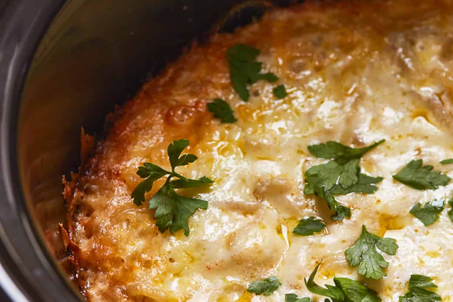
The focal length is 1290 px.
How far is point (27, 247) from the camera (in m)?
0.433
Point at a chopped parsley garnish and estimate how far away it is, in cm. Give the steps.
Position in the image: (167, 193)
Endpoints: (171, 233), (174, 140)
Span in pixels = √((174 - 171)² + (233 - 140)²) = 93 px
Real span ≈ 4.0 cm
Distance from the camera = focal length · real span / span in pixels = 1290 · 4.0 / 93 = 55.5 cm
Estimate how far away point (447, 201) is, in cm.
55.8
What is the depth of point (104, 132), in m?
0.590
